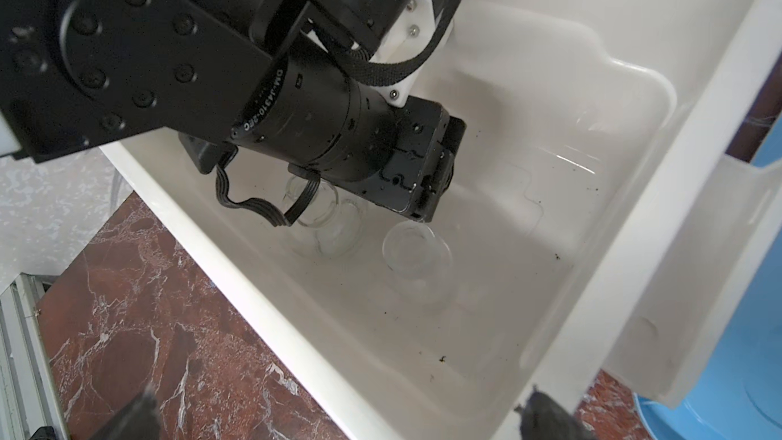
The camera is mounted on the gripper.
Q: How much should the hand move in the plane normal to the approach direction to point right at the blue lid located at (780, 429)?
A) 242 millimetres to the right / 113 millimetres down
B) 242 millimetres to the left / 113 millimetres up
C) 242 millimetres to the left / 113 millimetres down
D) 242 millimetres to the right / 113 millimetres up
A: A)
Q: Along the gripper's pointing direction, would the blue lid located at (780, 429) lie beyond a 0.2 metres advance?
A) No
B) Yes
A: A)
